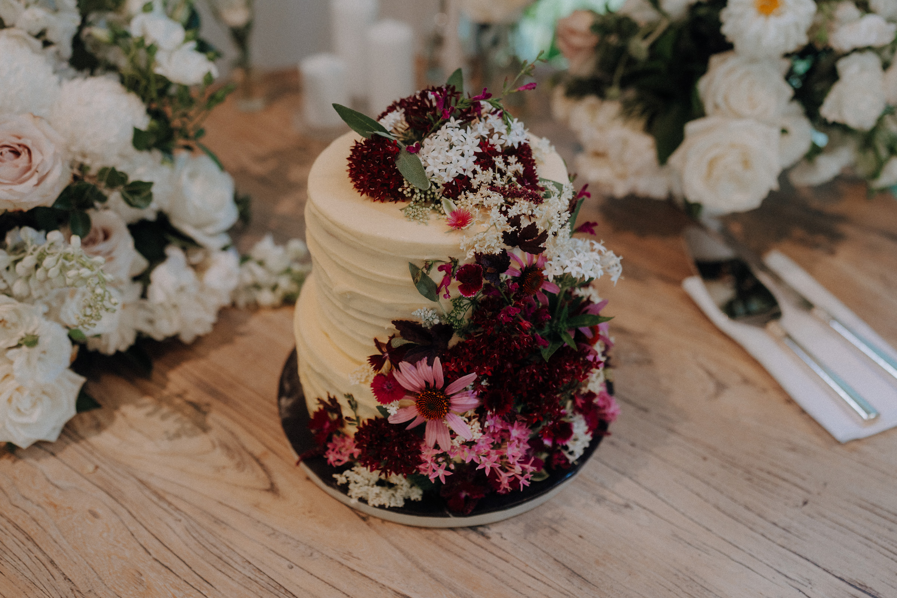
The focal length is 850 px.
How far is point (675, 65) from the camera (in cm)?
74.5
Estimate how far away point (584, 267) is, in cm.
47.6
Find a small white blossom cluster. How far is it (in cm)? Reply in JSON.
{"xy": [465, 145], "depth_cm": 48.2}
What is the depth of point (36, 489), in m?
0.558
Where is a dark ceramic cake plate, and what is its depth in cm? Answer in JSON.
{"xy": [412, 507], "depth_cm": 53.5}
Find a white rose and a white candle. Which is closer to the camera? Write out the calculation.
White rose: pixel (727, 163), depth ≈ 69.1 cm
White candle: pixel (389, 64), depth ≈ 90.4 cm
Depths: 69.1 < 90.4
Closer: white rose
